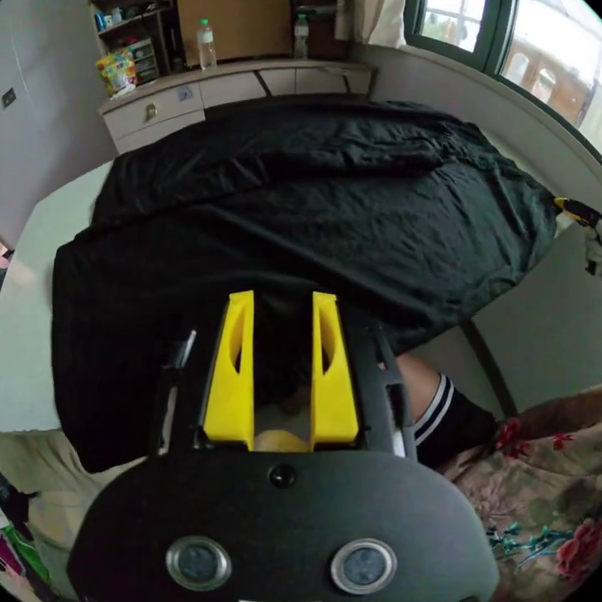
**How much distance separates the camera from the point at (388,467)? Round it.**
Estimated at 2in.

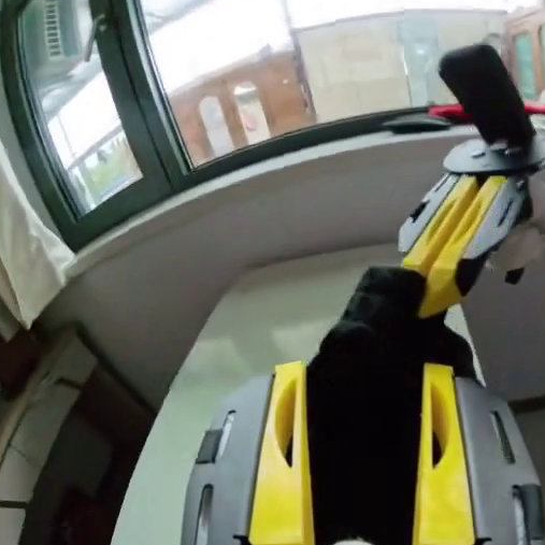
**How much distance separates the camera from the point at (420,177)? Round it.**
Estimated at 22in.

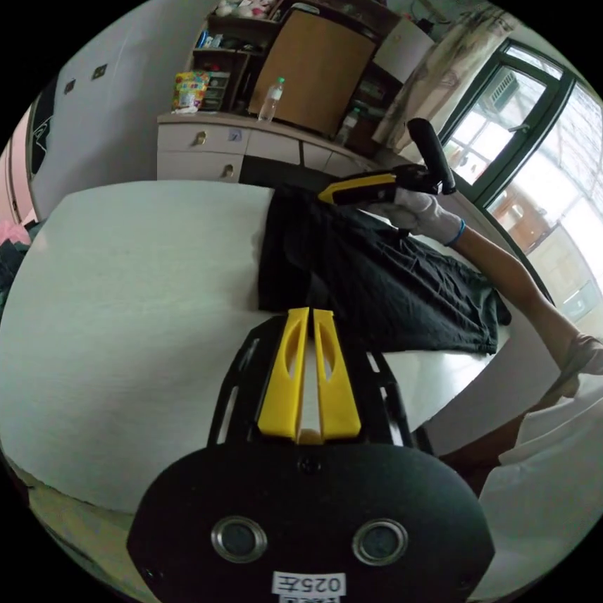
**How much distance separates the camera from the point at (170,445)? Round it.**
Estimated at 5in.

